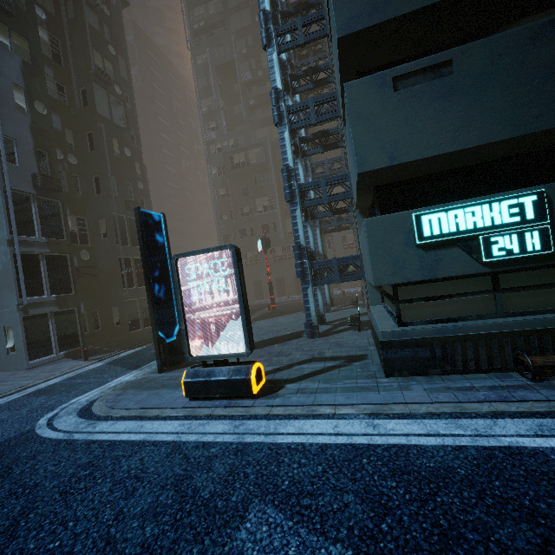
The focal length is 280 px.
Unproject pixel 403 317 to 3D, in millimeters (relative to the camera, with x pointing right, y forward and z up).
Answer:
(2858, 6285, -913)

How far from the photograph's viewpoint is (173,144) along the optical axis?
5531cm

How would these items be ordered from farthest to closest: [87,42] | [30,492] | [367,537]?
1. [87,42]
2. [30,492]
3. [367,537]

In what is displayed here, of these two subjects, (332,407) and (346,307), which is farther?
(346,307)

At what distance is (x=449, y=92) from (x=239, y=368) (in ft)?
23.6

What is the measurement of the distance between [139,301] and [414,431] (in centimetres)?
1981

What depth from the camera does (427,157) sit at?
5.73 metres

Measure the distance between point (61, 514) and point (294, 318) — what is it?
43.3 ft

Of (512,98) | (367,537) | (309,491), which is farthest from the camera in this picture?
(512,98)

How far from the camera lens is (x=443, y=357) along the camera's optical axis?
18.8ft

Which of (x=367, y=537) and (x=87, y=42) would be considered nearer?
(x=367, y=537)

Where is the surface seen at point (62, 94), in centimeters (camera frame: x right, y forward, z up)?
(-1412, 1825, 1206)

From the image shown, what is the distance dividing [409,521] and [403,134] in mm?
6359

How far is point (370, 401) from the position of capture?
5.09m

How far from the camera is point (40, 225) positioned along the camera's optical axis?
1437 centimetres

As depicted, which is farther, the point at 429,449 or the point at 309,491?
the point at 429,449

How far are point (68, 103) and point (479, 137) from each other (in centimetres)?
2379

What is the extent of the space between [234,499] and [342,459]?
1477 millimetres

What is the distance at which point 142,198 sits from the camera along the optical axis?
2417 centimetres

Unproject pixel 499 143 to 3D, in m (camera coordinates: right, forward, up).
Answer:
(4.45, 5.55, 2.68)

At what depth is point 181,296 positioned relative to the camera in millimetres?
6605

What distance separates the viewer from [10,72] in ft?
45.7

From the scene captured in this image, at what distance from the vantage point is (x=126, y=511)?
3402mm
